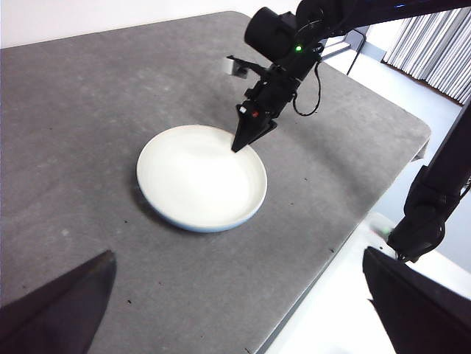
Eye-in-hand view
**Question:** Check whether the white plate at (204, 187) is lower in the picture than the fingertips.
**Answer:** No.

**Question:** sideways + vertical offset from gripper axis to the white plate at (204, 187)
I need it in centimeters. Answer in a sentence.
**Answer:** It's 6.2 centimetres left and 14.2 centimetres down.

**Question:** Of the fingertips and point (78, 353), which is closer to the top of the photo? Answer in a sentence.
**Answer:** The fingertips are nearer the top of the photo than point (78, 353).

